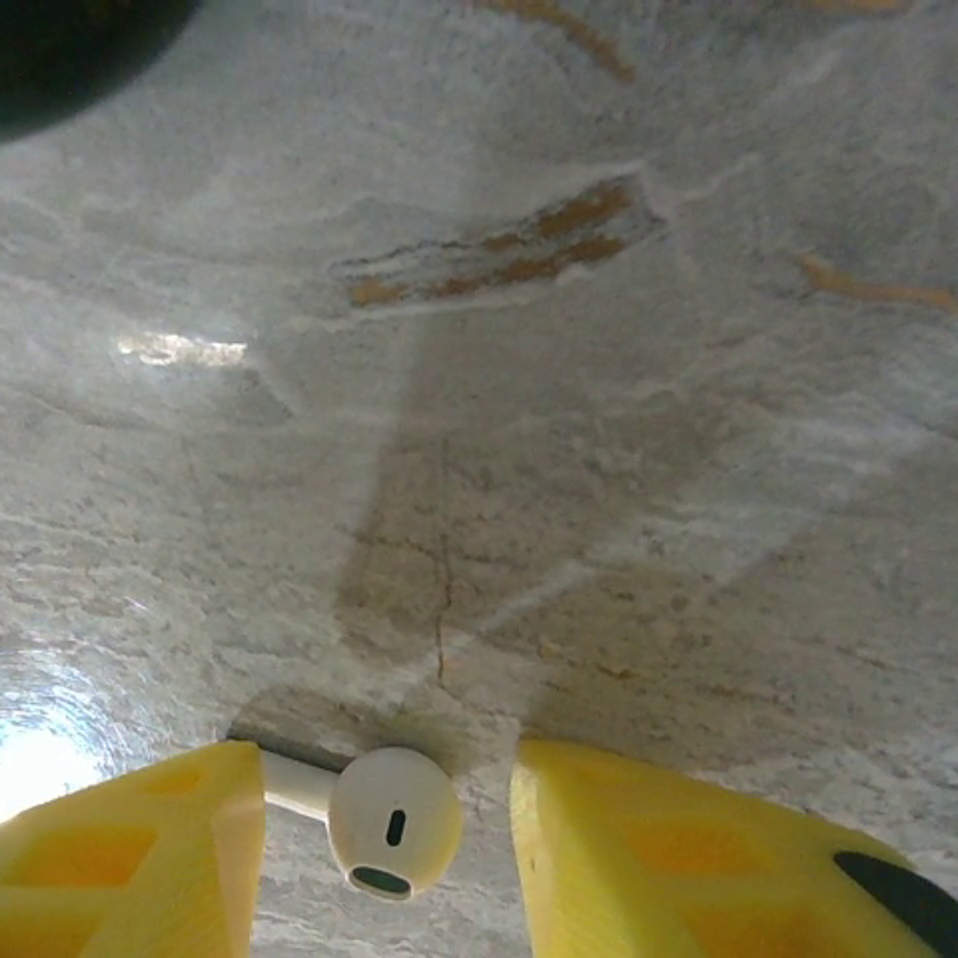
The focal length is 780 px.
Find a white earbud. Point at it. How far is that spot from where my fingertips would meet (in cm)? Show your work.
Where the fingertips would meet: at (388, 775), depth ≈ 9.3 cm
White earbud: at (388, 809), depth ≈ 9.1 cm
Ahead = object depth - fingertip depth = 9.1 - 9.3 = -0.2 cm
Right of the fingertips ≈ 0.0 cm
Down from the fingertips ≈ 0.3 cm
Total distance = √(ahead² + right² + down²) = √((-0.2)² + 0.0² + 0.3²) = 0.4 cm
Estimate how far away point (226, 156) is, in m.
0.060
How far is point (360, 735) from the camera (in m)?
0.096
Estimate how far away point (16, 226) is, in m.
0.067
